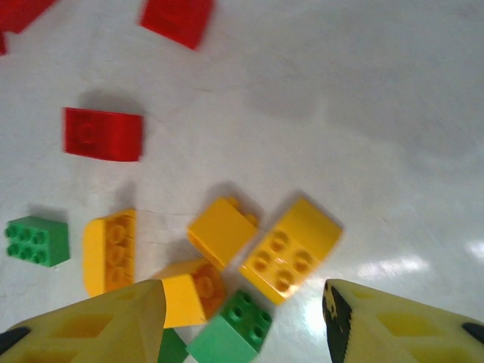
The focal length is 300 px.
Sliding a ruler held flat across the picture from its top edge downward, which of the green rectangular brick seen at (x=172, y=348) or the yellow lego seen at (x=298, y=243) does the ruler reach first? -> the yellow lego
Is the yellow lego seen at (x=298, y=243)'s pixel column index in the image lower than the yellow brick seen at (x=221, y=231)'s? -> no
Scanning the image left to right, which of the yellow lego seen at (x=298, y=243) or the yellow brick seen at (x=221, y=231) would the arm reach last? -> the yellow lego
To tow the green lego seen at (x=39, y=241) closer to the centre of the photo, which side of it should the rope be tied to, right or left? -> right
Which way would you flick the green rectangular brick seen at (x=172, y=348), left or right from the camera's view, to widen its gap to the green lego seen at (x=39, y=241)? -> right
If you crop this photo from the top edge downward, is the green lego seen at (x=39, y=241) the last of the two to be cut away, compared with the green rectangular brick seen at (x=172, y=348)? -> no
